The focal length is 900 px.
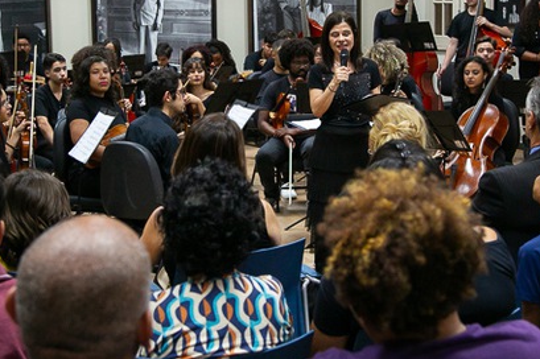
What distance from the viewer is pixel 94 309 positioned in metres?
1.21

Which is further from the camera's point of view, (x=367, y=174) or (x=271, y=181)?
(x=271, y=181)

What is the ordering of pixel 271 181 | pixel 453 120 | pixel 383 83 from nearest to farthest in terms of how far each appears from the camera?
pixel 453 120, pixel 383 83, pixel 271 181

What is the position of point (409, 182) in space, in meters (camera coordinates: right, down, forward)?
(0.22, 0.01, 1.45)

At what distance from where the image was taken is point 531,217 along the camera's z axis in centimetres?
307

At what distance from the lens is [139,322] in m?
1.27

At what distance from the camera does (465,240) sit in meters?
1.40

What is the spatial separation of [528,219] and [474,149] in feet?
6.58

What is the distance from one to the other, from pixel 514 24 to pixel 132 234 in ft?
31.2

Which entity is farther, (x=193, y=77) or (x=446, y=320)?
(x=193, y=77)

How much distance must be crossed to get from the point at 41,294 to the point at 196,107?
196 inches

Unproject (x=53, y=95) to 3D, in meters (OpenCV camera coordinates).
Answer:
(-1.56, -0.60, 6.51)

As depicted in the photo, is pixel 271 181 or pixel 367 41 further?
pixel 367 41

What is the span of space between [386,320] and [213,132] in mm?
2083

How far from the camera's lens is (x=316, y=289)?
123 inches

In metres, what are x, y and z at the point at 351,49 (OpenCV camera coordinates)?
(0.46, -0.72, 5.00)

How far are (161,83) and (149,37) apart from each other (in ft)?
22.9

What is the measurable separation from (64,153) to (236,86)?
147cm

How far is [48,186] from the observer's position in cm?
273

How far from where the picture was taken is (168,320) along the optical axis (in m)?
2.08

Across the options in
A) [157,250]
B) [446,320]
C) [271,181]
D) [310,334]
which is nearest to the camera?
[446,320]

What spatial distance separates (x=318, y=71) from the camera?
16.5 ft

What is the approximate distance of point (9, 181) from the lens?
8.98ft
